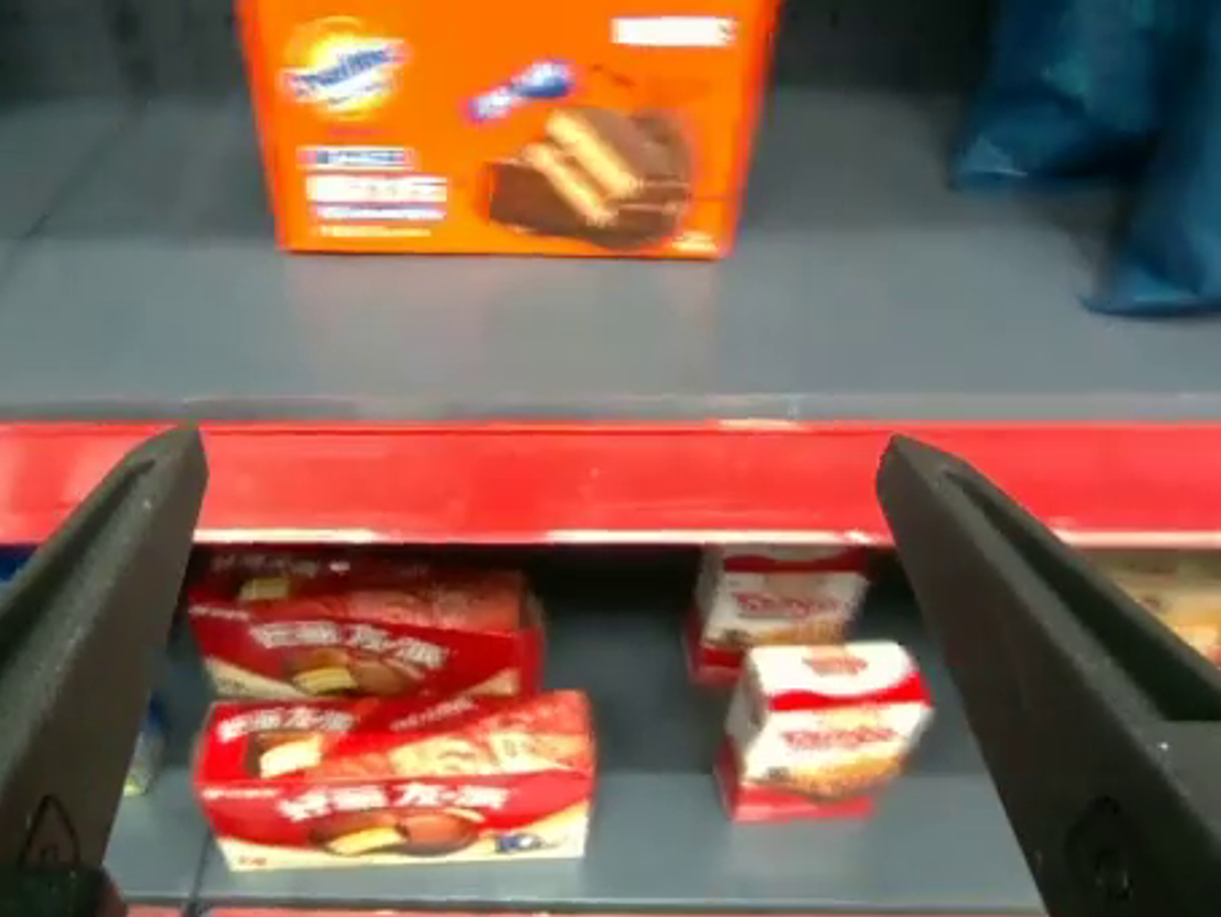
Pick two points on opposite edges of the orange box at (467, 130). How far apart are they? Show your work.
Real size ≈ 18.2 cm
Opposite edges: (259, 130), (751, 130)
Apparent size = 751 - 259 = 492 px
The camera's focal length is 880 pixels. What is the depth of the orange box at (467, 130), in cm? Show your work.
Depth = focal length · real size / apparent size = 880 · 18.2 / 492 = 32.6 cm
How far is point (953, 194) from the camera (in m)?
0.388
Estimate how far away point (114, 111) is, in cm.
45.0
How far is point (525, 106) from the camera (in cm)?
32.0
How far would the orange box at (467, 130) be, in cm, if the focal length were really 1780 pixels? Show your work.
Depth = focal length · real size / apparent size = 1780 · 18.2 / 492 = 65.8 cm
